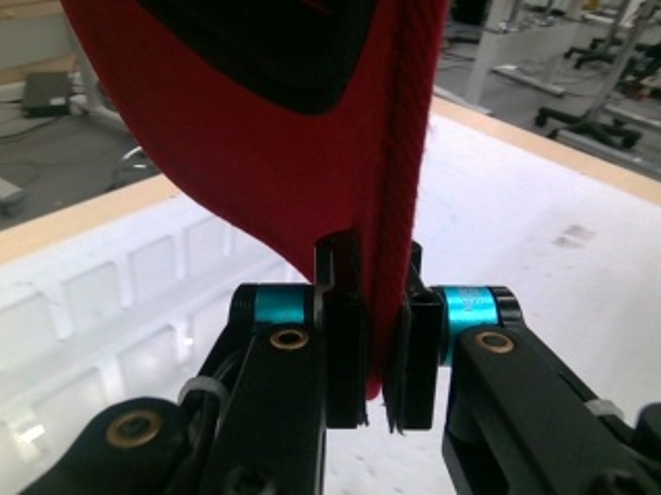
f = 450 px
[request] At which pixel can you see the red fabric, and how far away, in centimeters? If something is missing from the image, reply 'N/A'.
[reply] column 296, row 124, 9.2 cm
